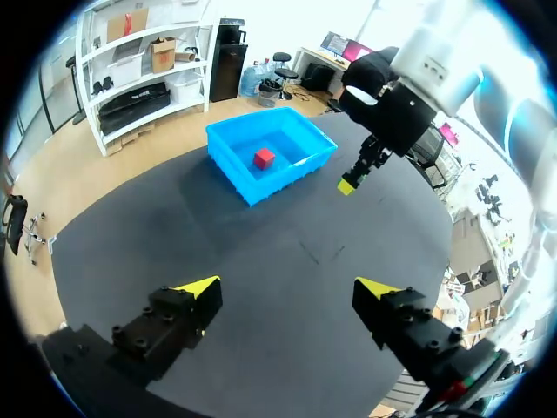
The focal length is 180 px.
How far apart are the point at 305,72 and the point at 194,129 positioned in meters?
2.028

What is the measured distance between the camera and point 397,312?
0.060 m

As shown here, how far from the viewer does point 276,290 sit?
260 millimetres

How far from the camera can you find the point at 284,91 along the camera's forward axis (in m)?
2.026

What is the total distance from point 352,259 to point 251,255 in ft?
0.614

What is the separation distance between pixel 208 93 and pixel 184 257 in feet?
5.719

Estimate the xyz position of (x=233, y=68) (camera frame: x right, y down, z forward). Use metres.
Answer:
(-0.539, -1.464, 1.370)

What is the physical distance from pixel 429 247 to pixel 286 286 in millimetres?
454

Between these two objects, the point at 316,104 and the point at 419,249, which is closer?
the point at 419,249

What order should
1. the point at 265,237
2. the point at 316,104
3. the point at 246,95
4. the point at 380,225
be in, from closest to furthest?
1. the point at 265,237
2. the point at 380,225
3. the point at 246,95
4. the point at 316,104

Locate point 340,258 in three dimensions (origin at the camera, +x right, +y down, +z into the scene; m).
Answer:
(0.099, 0.083, 0.320)

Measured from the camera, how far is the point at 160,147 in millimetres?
1145

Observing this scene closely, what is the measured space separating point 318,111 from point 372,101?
2.228 metres

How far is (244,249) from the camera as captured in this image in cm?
27.7

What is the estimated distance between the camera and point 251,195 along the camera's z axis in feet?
0.951

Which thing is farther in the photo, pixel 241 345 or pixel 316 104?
pixel 316 104

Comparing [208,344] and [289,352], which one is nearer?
[208,344]

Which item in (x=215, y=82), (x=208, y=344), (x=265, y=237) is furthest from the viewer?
(x=215, y=82)

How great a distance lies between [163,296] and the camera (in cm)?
6.2

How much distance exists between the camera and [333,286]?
28.9 centimetres

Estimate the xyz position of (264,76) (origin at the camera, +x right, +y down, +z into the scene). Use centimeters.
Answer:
(-26.4, -158.6, 168.2)

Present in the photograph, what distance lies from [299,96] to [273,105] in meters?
0.651

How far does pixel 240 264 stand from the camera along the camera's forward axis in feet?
0.866
